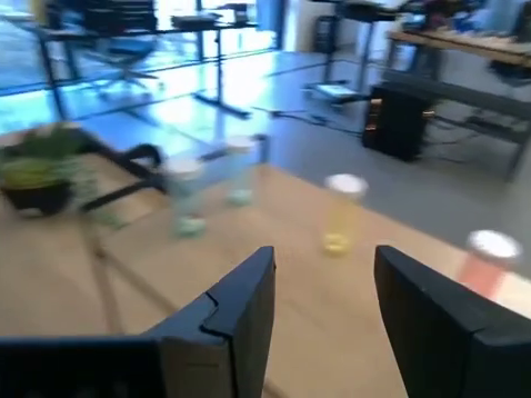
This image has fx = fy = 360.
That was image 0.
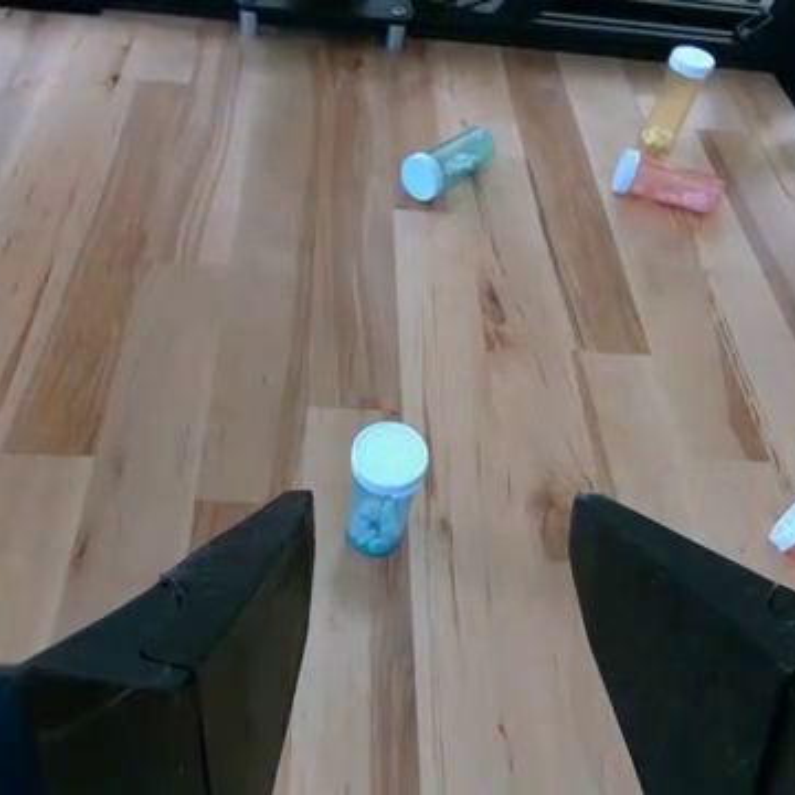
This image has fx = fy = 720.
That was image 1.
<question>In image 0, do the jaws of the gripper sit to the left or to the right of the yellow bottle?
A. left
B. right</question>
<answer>A</answer>
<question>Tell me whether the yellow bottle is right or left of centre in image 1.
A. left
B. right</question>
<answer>B</answer>
